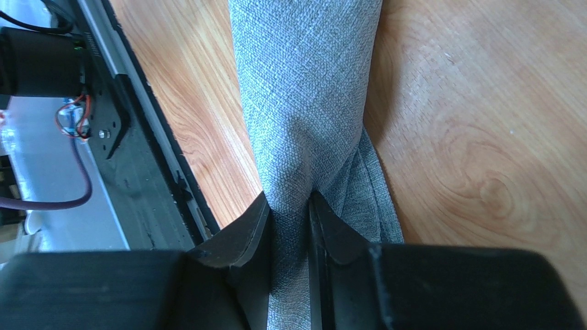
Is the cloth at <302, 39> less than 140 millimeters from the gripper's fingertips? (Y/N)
Y
